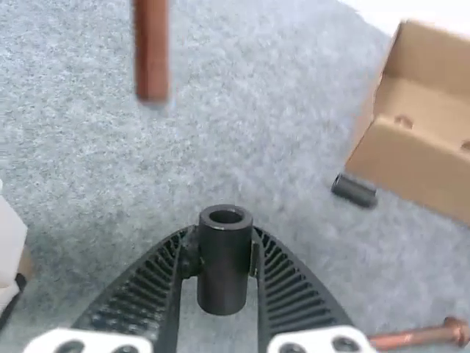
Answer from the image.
Q: How long is the black sleeve in reality, in cm? Answer in a sentence.
A: Based on the photo, the length of the black sleeve is estimated at 4.3 centimetres.
Q: How wide is the black sleeve, for grasping purposes, in cm? Answer in a sentence.
A: To fit around the black sleeve, the fingers should spread 1.8 centimetres.
Q: Can you tell how far the black sleeve is from the camera, in cm? Answer in a sentence.
A: Relative to the camera, the black sleeve sits at a depth of 12.0 centimetres.
